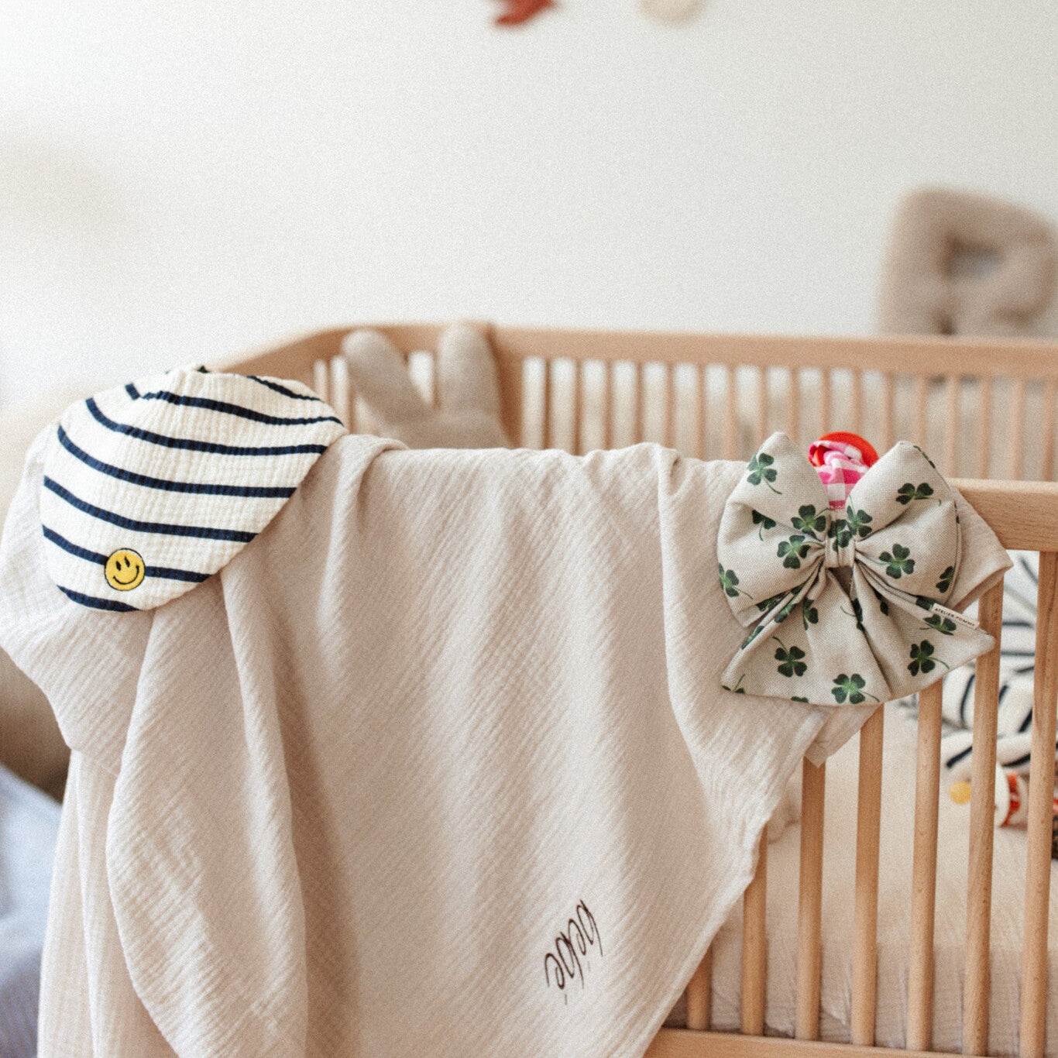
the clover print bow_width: 0.18 metres
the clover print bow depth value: 1.18 metres
